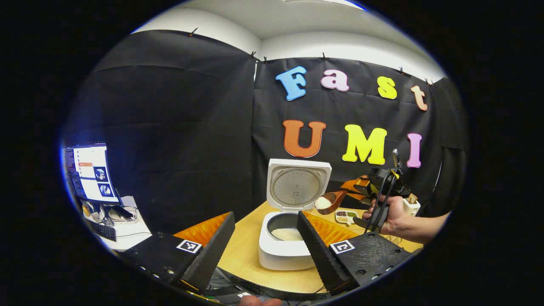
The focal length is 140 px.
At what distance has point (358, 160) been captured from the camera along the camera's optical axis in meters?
0.799

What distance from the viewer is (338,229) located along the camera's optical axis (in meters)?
0.092

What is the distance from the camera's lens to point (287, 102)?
96.8cm

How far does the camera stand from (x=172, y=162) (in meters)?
0.591

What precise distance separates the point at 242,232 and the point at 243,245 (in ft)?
0.266

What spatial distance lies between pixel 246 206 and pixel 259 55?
1.634m

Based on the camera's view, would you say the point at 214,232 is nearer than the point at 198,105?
Yes

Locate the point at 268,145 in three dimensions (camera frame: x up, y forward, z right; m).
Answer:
(0.079, 1.018, -0.019)

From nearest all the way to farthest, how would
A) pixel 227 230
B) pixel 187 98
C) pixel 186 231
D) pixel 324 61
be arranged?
pixel 186 231
pixel 227 230
pixel 187 98
pixel 324 61

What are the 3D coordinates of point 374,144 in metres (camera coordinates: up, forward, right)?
(0.083, 0.743, 0.720)

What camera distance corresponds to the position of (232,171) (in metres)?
0.908

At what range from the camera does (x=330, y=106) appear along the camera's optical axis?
2.785 feet

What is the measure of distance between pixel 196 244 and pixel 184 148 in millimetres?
729

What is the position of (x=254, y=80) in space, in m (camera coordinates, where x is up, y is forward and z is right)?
(0.730, 1.005, -0.147)

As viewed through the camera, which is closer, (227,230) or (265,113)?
(227,230)

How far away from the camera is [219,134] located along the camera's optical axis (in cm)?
81.6

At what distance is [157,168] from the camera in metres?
0.517

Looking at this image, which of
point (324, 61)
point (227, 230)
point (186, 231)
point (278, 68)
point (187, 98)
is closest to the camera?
point (186, 231)

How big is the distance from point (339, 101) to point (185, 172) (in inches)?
44.45

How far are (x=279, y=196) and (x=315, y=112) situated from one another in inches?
28.51

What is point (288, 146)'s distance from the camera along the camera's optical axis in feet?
3.219

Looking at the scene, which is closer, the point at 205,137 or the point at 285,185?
the point at 285,185

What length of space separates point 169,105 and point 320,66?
3.650 ft
